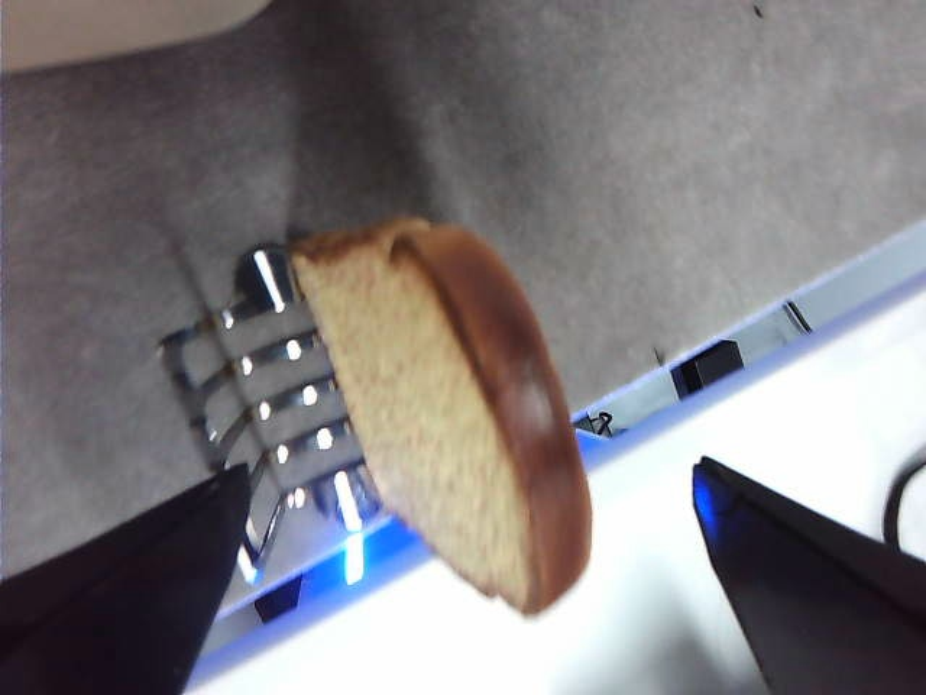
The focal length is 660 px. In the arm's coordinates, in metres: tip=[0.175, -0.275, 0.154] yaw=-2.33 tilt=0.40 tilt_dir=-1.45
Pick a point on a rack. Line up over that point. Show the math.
Rack: at (246, 362)
Where the gripper would land: (433, 443)
Error right in the image ≈ -0.053 m
Error up in the image ≈ 0.016 m
Image right, in the arm's axes = (cos(yaw), sin(yaw)) = (cos(-2.33), sin(-2.33)) = (-0.688, -0.725)
Image up, in the arm's axes = (-sin(yaw), cos(yaw)) = (0.725, -0.688)
Move = error right · image right + error up · image up = -0.053 · (-0.688, -0.725) + 0.016 · (0.725, -0.688) = (0.048, 0.027) m
New position = tip + move = (0.175, -0.275) + (0.048, 0.027) = (0.223, -0.248) m
Length of the move = √(0.048² + 0.027²) = 0.055 m
Lined up before moving (within 0.02 m)? 0.055 ≥ 0.02, so no
